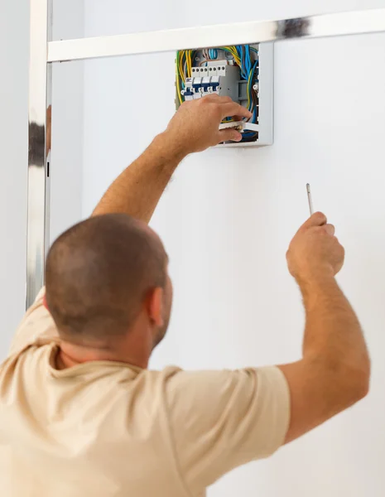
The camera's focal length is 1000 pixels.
Distance (the screwdriver at x=310, y=199, the t-shirt sleeve at x=226, y=420) (meters) = 0.46
the fuse box z distance from camera (meters) = 1.86
closest between the screwdriver and the t-shirt sleeve at x=226, y=420 = t-shirt sleeve
the point at x=90, y=246 z-depth (meters) = 1.37
depth of the point at x=290, y=143 (meters) = 1.83
the point at x=122, y=118 z distance from camera (meters) = 2.11
